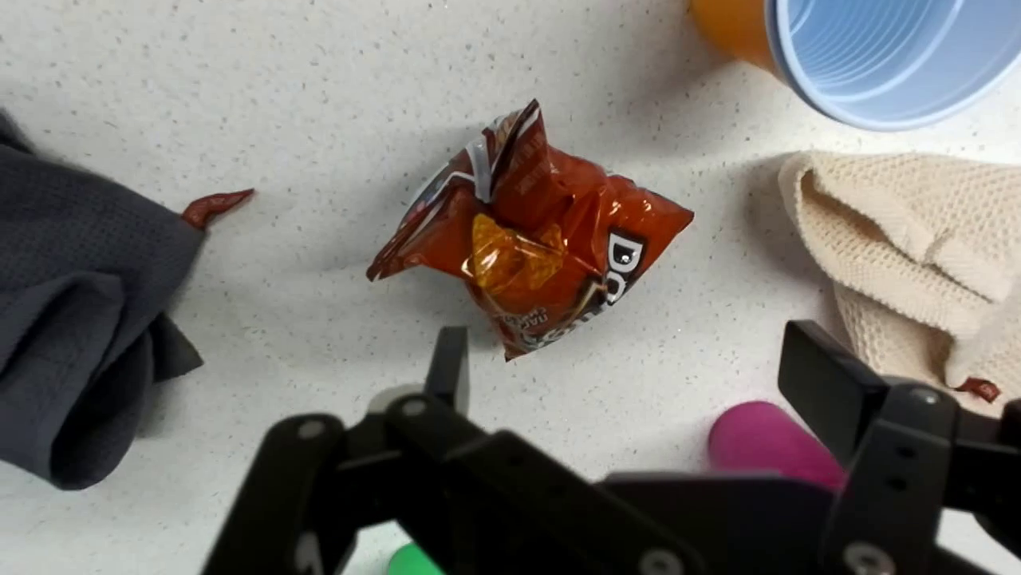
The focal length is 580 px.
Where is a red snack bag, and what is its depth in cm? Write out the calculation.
Position in the image: (558, 231)
Edges: (434, 177), (613, 304)
Size in pixels = √((613 - 434)² + (304 - 177)²) = 219 px
Physical size ≈ 10.2 cm
Depth = focal length × physical size / size in pixels = 580 × 10.2 / 219 = 27.0 cm
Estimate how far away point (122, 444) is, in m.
0.309
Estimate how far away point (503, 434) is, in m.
0.100
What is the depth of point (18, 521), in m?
0.387
